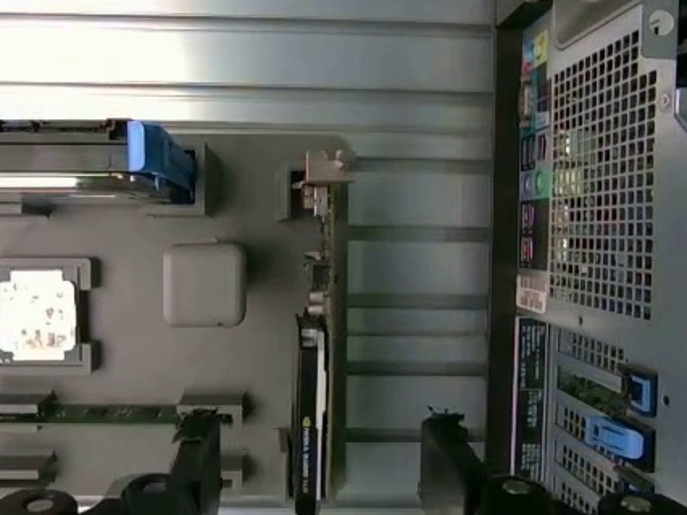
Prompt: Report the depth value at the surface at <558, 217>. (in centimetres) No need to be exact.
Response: 32 cm

